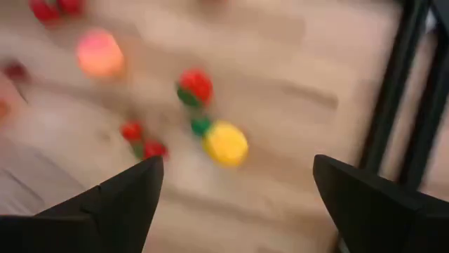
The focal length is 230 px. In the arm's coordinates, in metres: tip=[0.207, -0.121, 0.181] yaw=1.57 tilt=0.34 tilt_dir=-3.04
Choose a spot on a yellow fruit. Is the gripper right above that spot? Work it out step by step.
Yellow fruit: pixel (225, 143)
Going straight down, the gripper lands at: (237, 139)
Error right in the image ~ -0.014 m
Error up in the image ~ -0.005 m
Image right, in the arm's axes = (cos(yaw), sin(yaw)) = (cos(1.57), sin(1.57)) = (0.001, 1.000)
Image up, in the arm's axes = (-sin(yaw), cos(yaw)) = (-1.000, 0.001)
Move = error right * image right + error up * image up = -0.014 * (0.001, 1.000) + (-0.005) * (-1.000, 0.001) = (0.005, -0.014) m
New position = tip + move = (0.207, -0.121) + (0.005, -0.014) = (0.212, -0.135) m
Length of the move = sqrt(0.005**2 + (-0.014)**2) = 0.015 m
Lined up (within 0.02 m)? 0.015 < 0.02, so yes
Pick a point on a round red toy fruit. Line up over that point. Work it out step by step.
Round red toy fruit: pixel (131, 128)
Going straight down, the gripper lands at: (237, 139)
Error right in the image ~ -0.133 m
Error up in the image ~ 0.010 m
Image right, in the arm's axes = (cos(yaw), sin(yaw)) = (cos(1.57), sin(1.57)) = (0.001, 1.000)
Image up, in the arm's axes = (-sin(yaw), cos(yaw)) = (-1.000, 0.001)
Move = error right * image right + error up * image up = -0.133 * (0.001, 1.000) + 0.010 * (-1.000, 0.001) = (-0.010, -0.133) m
New position = tip + move = (0.207, -0.121) + (-0.010, -0.133) = (0.197, -0.254) m
Length of the move = sqrt((-0.010)**2 + (-0.133)**2) = 0.133 m
Lined up already (within 0.02 m)? 0.133 >= 0.02, so no
